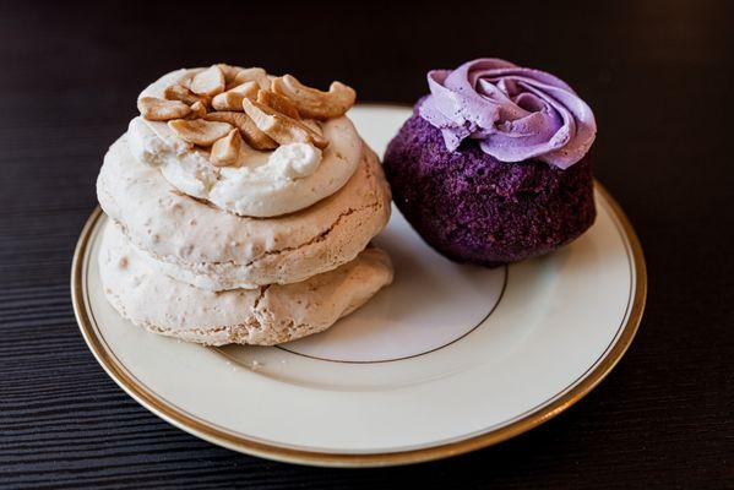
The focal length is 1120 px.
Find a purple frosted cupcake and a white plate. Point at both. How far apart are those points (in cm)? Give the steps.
Purple frosted cupcake: pixel (494, 164), depth ≈ 33.1 cm
White plate: pixel (395, 350), depth ≈ 33.4 cm
Difference in the image plane ≈ 6.3 cm
Depth difference = 33.4 - 33.1 = 0.3 cm
Total distance = √(difference in the image plane² + depth difference²) = √(6.3² + 0.3²) = 6.3 cm
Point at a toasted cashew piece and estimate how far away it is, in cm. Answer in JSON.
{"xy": [282, 125], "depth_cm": 31.9}
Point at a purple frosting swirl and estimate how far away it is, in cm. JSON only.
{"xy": [510, 112], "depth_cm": 33.0}
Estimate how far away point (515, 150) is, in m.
0.33
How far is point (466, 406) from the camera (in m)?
0.30
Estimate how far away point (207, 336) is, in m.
0.32
